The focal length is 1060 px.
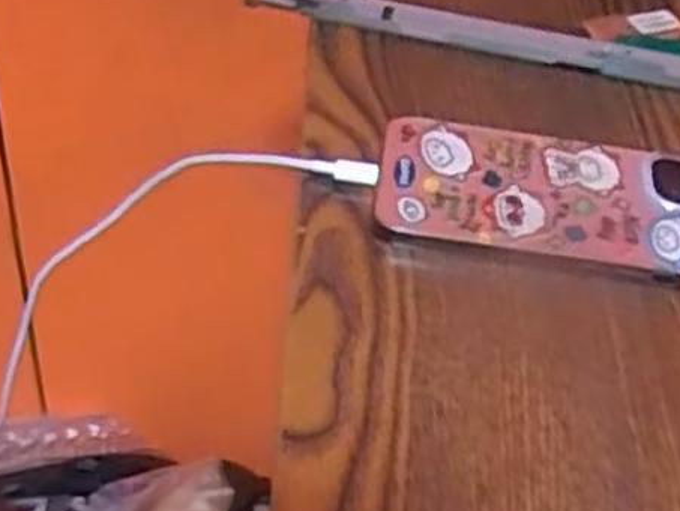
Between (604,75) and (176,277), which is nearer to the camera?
(604,75)

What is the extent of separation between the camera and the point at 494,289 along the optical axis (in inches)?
15.75

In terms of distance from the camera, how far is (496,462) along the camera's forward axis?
353 millimetres

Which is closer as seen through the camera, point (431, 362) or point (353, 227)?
point (431, 362)

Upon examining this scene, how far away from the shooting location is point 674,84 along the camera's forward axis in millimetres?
490

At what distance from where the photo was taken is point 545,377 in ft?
1.229

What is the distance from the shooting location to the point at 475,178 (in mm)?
429

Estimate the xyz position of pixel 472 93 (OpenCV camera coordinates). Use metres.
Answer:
(0.061, -0.074, 0.488)

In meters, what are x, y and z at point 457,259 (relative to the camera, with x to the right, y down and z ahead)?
(0.045, 0.001, 0.411)

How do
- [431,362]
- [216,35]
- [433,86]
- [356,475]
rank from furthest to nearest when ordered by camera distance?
1. [216,35]
2. [433,86]
3. [431,362]
4. [356,475]

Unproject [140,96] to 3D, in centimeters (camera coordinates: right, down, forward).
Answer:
(-15.5, -12.3, 81.9)

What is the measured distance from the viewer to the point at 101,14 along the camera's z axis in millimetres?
734

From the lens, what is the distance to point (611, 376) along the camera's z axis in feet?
1.233

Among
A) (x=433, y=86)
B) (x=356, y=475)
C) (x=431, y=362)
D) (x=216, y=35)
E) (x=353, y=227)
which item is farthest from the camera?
(x=216, y=35)

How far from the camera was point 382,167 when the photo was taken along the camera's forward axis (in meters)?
0.428

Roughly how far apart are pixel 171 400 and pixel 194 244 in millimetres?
218

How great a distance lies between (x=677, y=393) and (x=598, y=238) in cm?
6.8

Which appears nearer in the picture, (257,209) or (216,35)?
(216,35)

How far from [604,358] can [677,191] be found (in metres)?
0.092

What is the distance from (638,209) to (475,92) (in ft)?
0.341

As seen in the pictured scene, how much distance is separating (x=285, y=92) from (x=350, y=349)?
0.469 meters

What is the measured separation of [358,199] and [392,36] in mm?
109

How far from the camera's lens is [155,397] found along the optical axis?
3.560 ft
